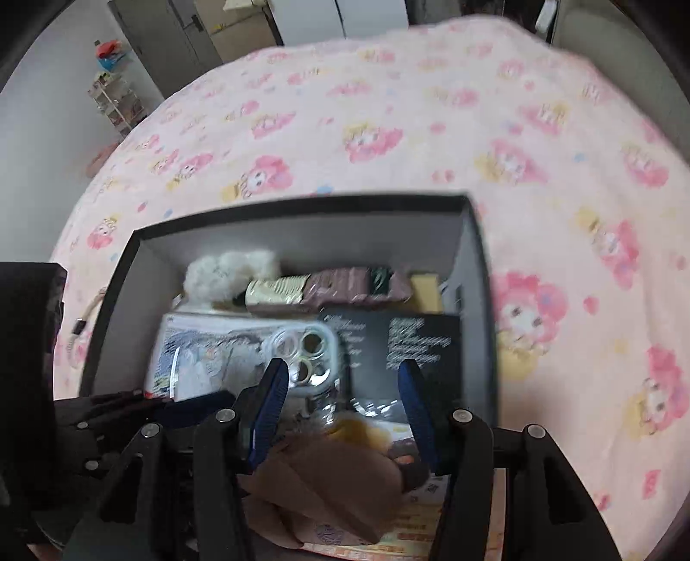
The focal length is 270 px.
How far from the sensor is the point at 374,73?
42.2 centimetres

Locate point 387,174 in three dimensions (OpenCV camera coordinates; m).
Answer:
(0.053, -0.139, 0.281)

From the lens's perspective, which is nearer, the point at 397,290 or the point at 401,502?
the point at 401,502

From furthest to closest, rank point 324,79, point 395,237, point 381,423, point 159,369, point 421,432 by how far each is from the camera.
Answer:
point 324,79, point 159,369, point 395,237, point 381,423, point 421,432

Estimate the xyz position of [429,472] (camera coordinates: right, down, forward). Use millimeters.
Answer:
(53, 106, 128)

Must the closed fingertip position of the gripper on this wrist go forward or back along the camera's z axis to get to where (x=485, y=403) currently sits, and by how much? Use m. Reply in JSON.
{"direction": "back", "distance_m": 0.029}

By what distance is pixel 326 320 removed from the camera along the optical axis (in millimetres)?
189

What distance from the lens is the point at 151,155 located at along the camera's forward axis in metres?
0.490

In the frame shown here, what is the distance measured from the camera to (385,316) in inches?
7.08

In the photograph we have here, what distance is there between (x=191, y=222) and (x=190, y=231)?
0.039 ft

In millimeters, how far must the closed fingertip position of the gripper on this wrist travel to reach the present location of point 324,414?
52

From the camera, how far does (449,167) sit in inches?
10.33

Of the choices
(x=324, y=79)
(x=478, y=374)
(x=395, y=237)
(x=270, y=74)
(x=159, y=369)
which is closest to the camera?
(x=478, y=374)

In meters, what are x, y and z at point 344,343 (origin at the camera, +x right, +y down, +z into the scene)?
(0.002, 0.032, 0.179)

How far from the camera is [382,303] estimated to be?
18.6cm

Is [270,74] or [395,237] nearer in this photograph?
[395,237]

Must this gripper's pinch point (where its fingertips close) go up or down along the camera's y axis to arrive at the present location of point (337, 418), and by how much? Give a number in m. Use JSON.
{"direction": "down", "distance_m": 0.042}

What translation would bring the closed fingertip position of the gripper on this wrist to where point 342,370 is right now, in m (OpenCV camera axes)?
(-0.001, 0.013, 0.042)

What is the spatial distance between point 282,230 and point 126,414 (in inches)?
6.39

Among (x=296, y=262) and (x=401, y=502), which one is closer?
(x=401, y=502)

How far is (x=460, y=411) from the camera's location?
3.05 inches

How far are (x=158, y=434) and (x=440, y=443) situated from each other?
3.50 inches

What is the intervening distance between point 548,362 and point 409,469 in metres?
0.136

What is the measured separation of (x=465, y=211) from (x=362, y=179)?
6.81 inches

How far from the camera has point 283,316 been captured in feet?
0.666

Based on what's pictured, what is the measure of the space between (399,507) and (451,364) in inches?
3.83

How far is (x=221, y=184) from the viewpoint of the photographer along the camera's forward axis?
0.341 metres
